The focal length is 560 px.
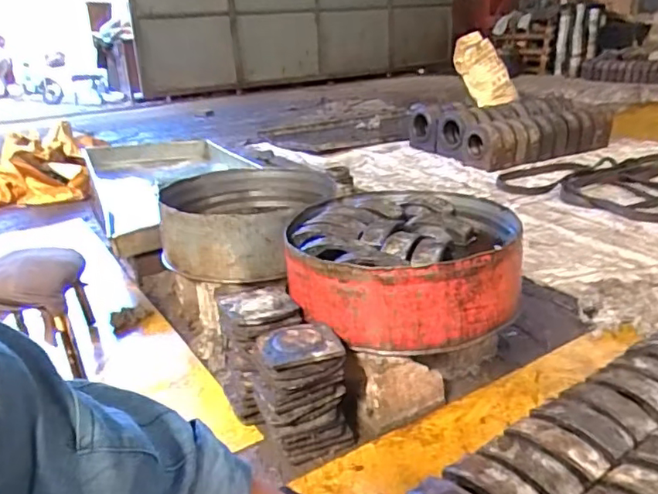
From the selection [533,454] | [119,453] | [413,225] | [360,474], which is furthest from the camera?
[413,225]

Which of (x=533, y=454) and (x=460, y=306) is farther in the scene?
(x=460, y=306)

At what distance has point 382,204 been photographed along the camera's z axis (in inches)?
64.96

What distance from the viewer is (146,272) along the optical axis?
211.5 cm

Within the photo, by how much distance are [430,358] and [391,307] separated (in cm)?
31.3

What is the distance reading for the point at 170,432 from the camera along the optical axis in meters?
0.371

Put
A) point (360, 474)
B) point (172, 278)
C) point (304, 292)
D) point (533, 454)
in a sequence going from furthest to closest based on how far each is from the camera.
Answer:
point (172, 278), point (304, 292), point (360, 474), point (533, 454)

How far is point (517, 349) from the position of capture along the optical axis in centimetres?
169.6

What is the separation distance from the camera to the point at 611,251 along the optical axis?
236.1 centimetres

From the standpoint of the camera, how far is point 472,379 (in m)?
1.558

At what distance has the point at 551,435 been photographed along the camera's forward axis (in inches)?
39.66

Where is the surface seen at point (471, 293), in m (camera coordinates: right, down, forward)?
(0.310, 0.102, 1.236)

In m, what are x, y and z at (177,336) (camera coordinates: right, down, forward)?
(-0.490, 0.289, 1.808)

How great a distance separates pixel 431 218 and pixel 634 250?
4.150ft

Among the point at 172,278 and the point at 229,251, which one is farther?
the point at 172,278

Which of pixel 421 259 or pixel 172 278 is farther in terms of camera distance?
pixel 172 278

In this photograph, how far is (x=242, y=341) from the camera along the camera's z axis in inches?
51.40

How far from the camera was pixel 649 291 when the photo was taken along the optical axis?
1.757m

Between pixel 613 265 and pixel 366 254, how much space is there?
1.385 m

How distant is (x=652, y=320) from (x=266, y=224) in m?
1.173

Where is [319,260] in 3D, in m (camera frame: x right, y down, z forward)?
(-0.021, 0.030, 1.262)

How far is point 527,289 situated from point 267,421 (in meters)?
1.208

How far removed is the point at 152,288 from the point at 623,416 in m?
1.611
